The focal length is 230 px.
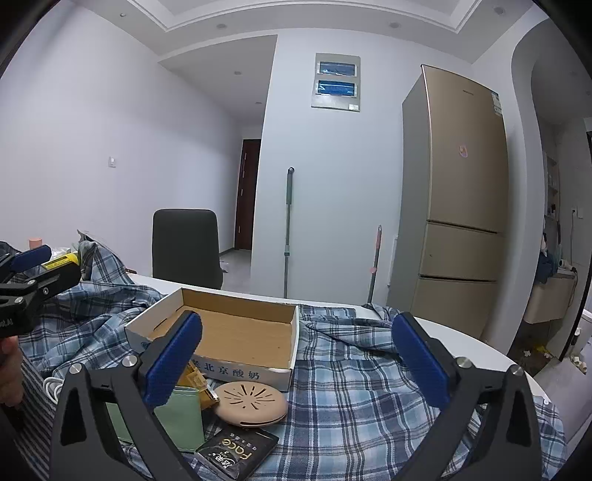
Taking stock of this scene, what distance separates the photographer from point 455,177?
0.813 m

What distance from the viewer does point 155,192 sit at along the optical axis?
2032mm

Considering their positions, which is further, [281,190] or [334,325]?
[281,190]

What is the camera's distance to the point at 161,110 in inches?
69.20

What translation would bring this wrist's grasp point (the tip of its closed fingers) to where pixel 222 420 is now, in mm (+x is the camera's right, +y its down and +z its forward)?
(-75, 141, 46)

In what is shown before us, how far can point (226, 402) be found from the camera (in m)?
0.178

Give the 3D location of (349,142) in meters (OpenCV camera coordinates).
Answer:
(0.353, -0.683, 1.339)

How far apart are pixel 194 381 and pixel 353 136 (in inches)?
59.63

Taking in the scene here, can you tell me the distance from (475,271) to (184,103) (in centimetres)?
315.1

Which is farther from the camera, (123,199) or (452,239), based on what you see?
(123,199)

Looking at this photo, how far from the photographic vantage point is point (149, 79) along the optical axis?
4.621 ft

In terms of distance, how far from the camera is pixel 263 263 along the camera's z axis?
5.059 ft

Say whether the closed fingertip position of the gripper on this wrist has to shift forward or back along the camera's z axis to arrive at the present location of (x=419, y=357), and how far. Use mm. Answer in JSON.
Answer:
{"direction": "back", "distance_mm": 54}

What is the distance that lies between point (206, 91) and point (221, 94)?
0.770 ft

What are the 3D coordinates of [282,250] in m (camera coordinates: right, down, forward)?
(-0.084, 0.020, 1.512)

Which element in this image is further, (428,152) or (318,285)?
(318,285)

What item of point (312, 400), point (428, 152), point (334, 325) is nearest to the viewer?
point (312, 400)

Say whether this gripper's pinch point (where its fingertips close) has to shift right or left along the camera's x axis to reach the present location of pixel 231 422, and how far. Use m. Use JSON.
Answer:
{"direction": "left", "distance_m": 0.059}

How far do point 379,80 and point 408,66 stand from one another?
320mm

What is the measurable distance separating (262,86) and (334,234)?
2264mm

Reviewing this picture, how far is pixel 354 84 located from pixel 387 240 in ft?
3.671

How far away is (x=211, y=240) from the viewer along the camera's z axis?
1159 millimetres

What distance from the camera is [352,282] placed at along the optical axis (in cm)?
147.4

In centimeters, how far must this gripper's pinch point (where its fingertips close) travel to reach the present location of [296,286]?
142.2

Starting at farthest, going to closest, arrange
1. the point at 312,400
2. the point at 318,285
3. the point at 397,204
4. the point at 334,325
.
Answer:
the point at 318,285 > the point at 397,204 > the point at 334,325 > the point at 312,400

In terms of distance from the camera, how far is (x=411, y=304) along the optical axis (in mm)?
974

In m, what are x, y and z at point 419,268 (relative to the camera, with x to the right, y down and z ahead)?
(0.580, 0.100, 0.939)
